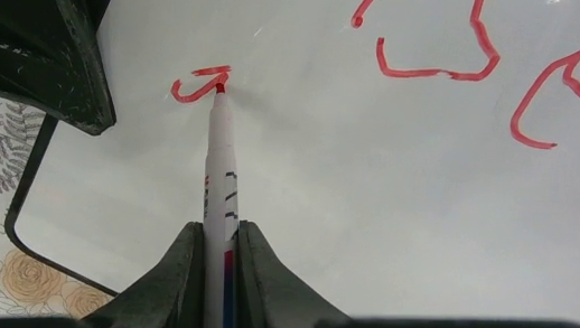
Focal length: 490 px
Prompt: Find the depth of the whiteboard seen at (415, 235). Answer in a sentence.
Response: It's about 8.6 inches away.

Prompt: The spot at pixel (355, 251) — depth? Answer in a sentence.
Response: It's 9.1 inches away.

Prompt: I need to know: is the spot at pixel (105, 298) over 22 inches from the camera?
Response: Nope

Prompt: So how far away from us is the spot at pixel (50, 200) in this picture? Tell me briefly.
Response: 9.1 inches from the camera.

Prompt: Can you measure the whiteboard seen at (415, 235) to the spot at pixel (50, 200)? Tell me briefly.
Response: About 6.9 inches apart.

Prompt: how far the spot at pixel (308, 82) from the spot at pixel (45, 46)
Answer in a sentence.
Response: It comes to 3.5 inches.

Prompt: Length of the straight line joining the spot at pixel (20, 13) and the spot at pixel (165, 119)? Tell me briefly.
Response: Just about 2.5 inches.

